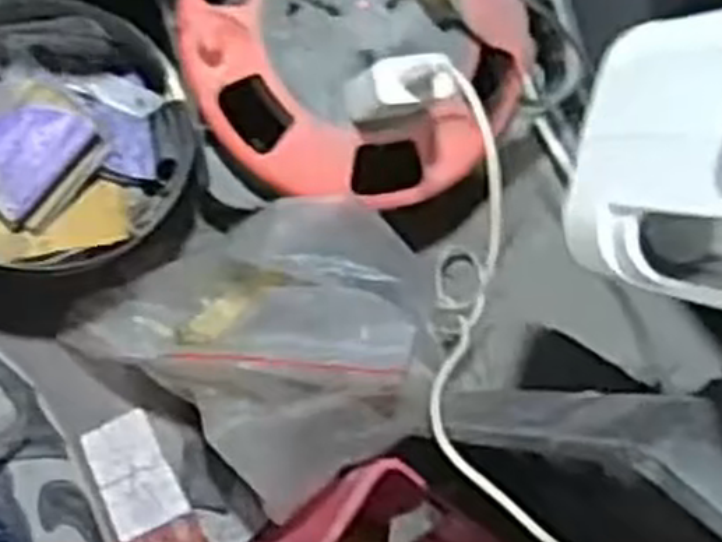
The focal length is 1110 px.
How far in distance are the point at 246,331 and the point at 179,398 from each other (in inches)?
2.79

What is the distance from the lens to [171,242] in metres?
0.702

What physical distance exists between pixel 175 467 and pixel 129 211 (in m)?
0.162

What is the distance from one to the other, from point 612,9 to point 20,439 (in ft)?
1.410

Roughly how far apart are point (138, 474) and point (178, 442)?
0.102 ft

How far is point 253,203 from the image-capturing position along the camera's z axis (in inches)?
25.27

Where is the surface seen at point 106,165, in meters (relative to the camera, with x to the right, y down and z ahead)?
(-0.148, -0.061, 0.627)

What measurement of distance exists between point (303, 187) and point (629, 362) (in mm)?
289

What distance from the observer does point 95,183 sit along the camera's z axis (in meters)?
0.633

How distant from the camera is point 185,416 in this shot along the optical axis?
669 millimetres

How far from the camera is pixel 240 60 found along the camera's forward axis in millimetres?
622

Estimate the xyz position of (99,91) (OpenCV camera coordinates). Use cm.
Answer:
(-15.4, -10.6, 63.6)

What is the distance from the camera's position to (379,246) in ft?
2.045

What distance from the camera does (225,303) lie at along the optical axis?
63.0 cm

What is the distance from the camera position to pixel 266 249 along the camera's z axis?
0.626m

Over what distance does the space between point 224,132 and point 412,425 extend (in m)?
0.200

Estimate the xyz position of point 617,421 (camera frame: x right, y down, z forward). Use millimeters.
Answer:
(87, 52, 400)

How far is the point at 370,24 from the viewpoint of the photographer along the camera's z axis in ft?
2.108
